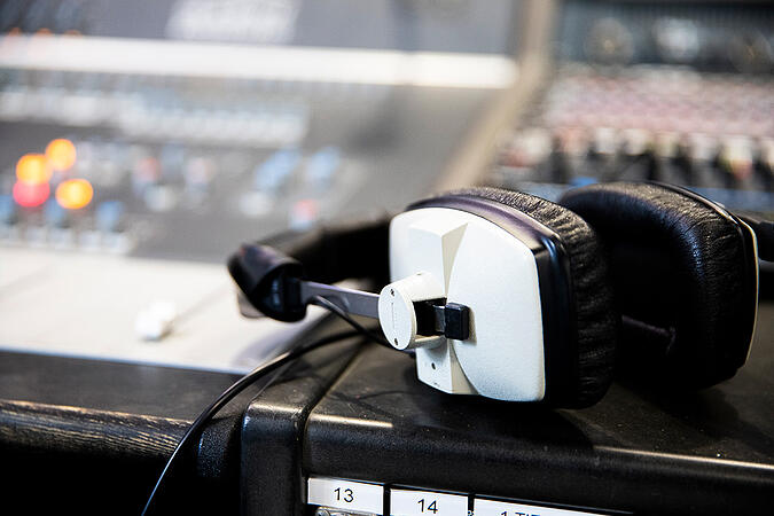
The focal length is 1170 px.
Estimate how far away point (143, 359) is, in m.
0.601
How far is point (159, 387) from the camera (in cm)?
56.3
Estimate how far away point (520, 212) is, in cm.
48.9
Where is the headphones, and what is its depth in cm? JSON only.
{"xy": [536, 288], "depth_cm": 47.0}
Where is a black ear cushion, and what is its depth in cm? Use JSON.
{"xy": [584, 290], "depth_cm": 47.3}
